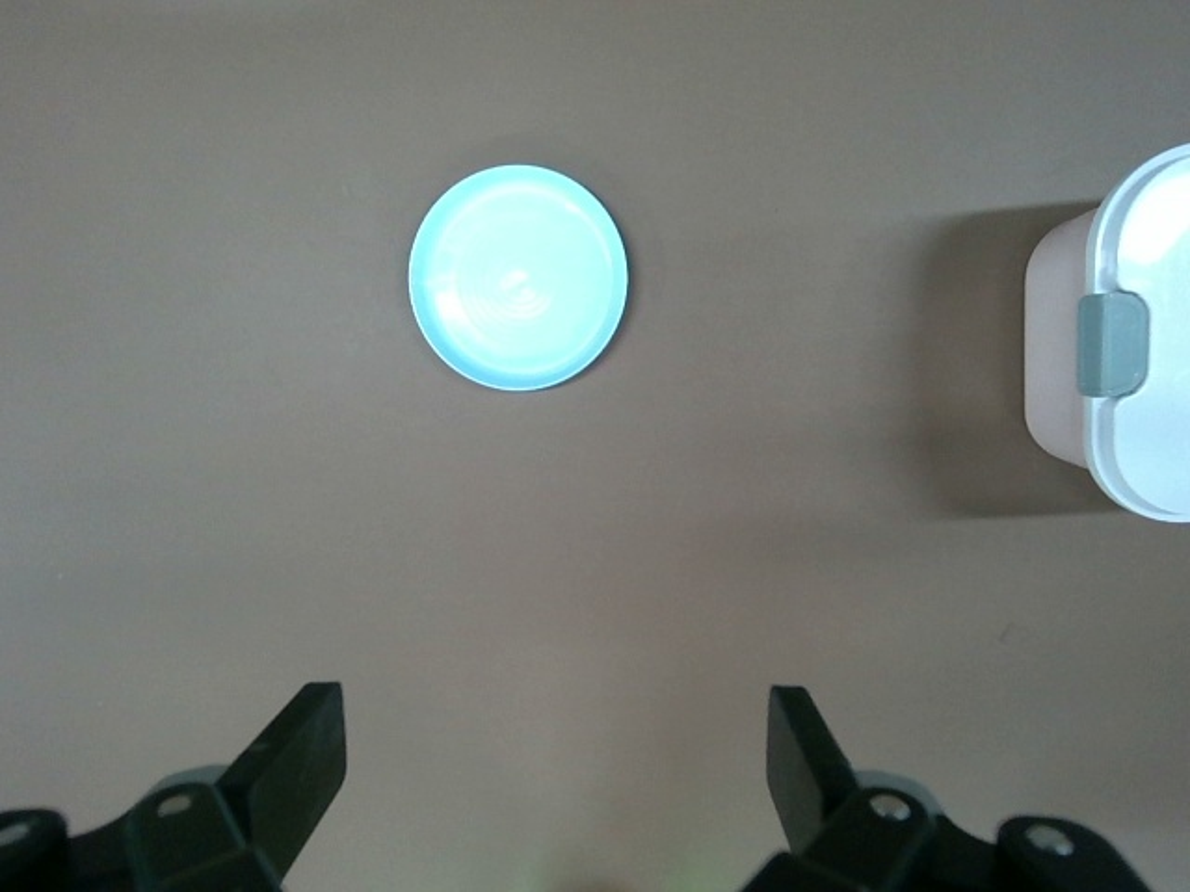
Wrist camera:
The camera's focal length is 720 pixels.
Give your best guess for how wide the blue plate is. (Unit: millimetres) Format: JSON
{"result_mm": 183}
